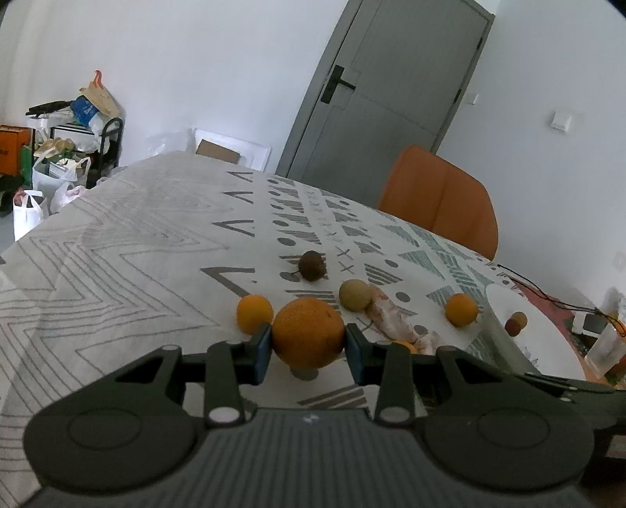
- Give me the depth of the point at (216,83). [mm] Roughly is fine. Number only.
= 1340
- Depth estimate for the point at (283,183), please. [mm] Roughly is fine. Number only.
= 458
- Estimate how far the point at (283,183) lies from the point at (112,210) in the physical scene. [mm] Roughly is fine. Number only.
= 284
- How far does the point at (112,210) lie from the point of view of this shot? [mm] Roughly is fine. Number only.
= 225
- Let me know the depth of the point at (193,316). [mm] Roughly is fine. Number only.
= 174
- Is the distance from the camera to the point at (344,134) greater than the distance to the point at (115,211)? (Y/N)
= Y
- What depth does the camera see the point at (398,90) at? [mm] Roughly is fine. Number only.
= 1463
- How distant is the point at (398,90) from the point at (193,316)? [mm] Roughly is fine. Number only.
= 1768
